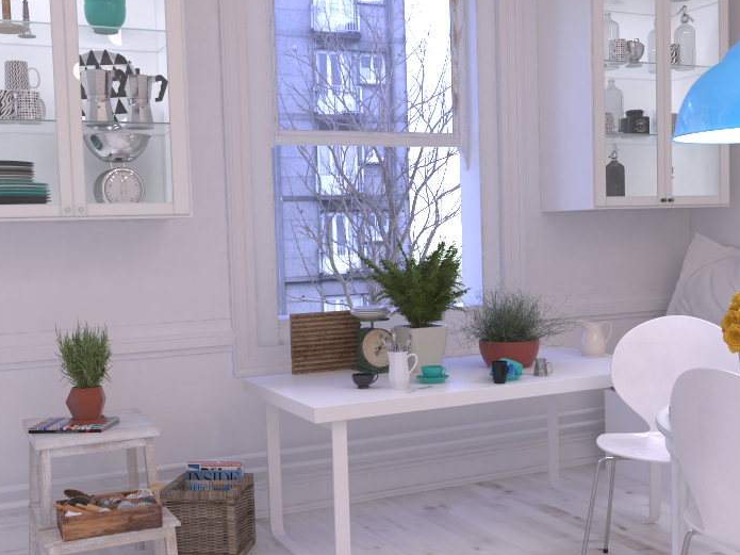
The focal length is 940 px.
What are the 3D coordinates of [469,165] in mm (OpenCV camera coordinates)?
(471, -531, 4495)

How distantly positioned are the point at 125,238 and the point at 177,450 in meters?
0.87

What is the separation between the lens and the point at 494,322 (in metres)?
3.76

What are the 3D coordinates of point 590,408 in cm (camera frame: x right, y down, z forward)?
(108, 64, 461)

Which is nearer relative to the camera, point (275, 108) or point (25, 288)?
point (25, 288)

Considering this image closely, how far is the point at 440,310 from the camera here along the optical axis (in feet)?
12.1

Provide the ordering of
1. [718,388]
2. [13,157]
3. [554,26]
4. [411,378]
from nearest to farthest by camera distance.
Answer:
1. [718,388]
2. [13,157]
3. [411,378]
4. [554,26]

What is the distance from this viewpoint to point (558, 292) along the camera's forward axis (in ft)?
15.0

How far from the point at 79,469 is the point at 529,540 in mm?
1737

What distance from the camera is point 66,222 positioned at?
3.57m

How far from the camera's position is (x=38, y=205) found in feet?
10.4

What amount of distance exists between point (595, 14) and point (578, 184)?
74 cm

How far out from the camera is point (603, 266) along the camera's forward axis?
15.4ft

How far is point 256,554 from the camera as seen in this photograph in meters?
3.44

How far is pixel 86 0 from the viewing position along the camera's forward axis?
10.6 feet

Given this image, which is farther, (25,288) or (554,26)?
(554,26)

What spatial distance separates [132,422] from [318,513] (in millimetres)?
1024

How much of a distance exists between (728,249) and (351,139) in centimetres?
196

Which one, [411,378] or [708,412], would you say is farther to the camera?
[411,378]

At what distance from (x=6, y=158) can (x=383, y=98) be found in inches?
70.1

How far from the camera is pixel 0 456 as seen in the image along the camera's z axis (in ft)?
11.5

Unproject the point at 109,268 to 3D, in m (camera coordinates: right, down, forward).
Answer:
(-1.01, -0.03, 3.66)

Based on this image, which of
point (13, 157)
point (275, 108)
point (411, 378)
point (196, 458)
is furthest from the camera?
point (275, 108)
